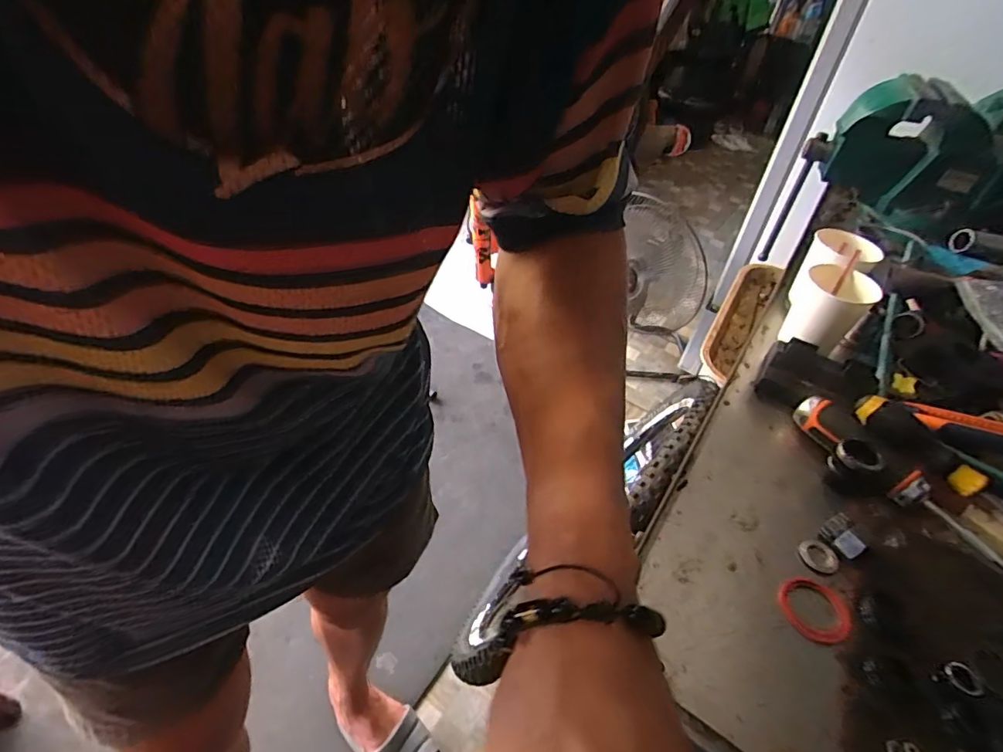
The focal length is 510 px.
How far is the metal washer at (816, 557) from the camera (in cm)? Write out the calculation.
Edge pixels: (800, 542), (837, 572)
Real span: about 3.6 cm
Span in pixels = sqrt((837 - 800)^2 + (572 - 542)^2) = 48 px
Depth = focal length * real span / span in pixels = 510 * 3.6 / 48 = 38.2 cm
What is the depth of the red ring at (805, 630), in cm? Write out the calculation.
Edge pixels: (784, 581), (847, 639)
Real span: about 6.0 cm
Span in pixels = sqrt((847 - 784)^2 + (639 - 581)^2) = 86 px
Depth = focal length * real span / span in pixels = 510 * 6.0 / 86 = 35.6 cm
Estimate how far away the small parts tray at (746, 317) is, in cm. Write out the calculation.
Edge pixels: (767, 263), (709, 376)
Real span: about 20.1 cm
Span in pixels = sqrt((767 - 709)^2 + (376 - 263)^2) = 127 px
Depth = focal length * real span / span in pixels = 510 * 20.1 / 127 = 80.7 cm
